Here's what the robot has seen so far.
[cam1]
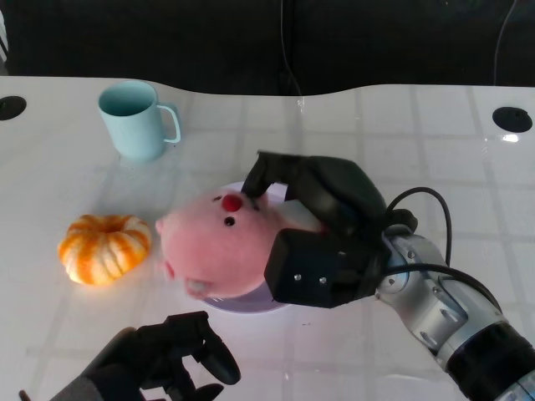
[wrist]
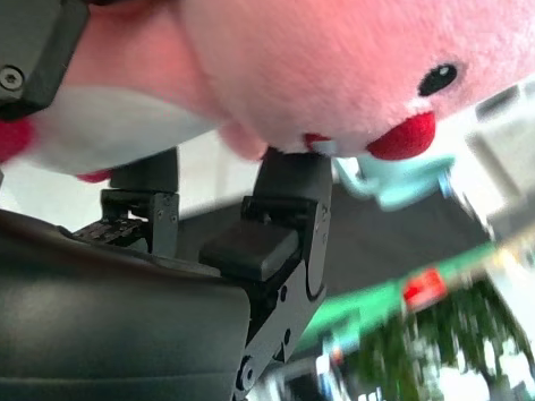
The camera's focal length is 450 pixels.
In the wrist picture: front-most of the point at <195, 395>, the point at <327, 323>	the point at <195, 395>
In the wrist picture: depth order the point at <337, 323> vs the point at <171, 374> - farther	the point at <337, 323>
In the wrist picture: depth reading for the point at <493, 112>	58.3 cm
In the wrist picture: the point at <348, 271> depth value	86.5 cm
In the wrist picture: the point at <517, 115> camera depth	63.0 cm
